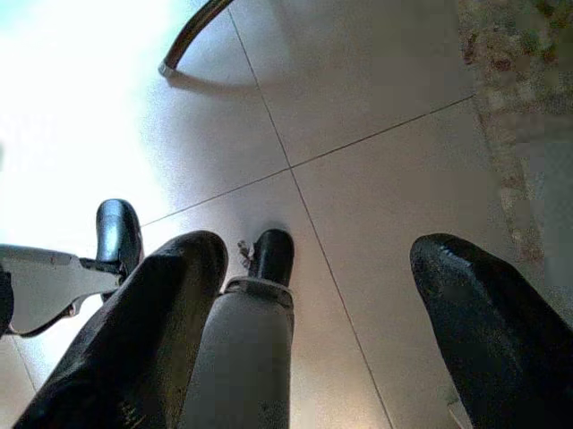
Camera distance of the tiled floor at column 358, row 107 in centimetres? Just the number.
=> 61
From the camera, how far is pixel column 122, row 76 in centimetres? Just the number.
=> 61
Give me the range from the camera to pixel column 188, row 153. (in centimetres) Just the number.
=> 62
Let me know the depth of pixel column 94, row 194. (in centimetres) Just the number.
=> 63
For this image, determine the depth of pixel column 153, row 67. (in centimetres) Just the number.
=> 61
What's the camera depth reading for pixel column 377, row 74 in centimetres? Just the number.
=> 61
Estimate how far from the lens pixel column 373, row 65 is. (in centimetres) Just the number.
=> 60
